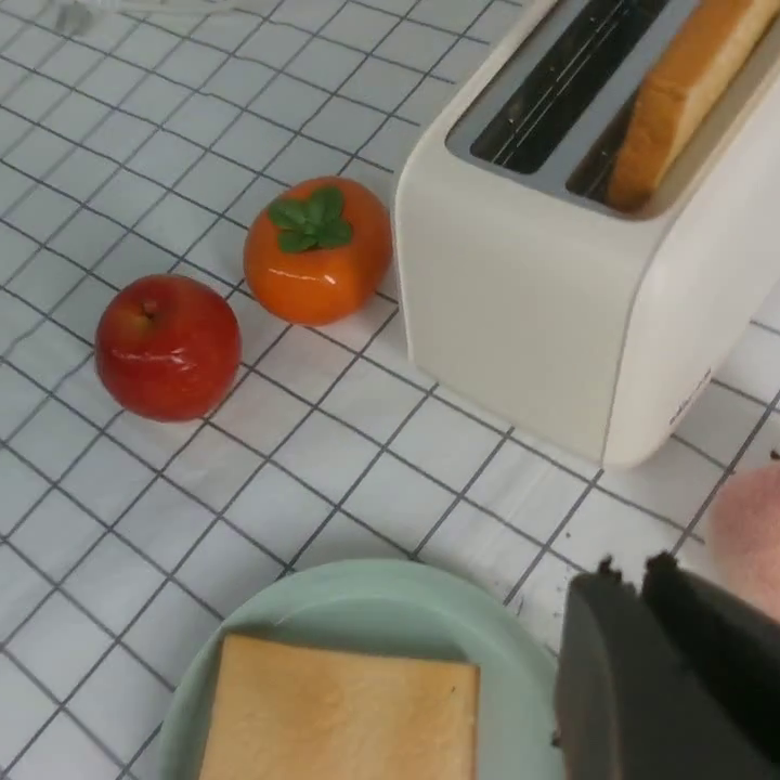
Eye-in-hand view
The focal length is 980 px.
Is the orange persimmon seen at <319, 245> small enough across to fit a 3.9 cm opening?
No.

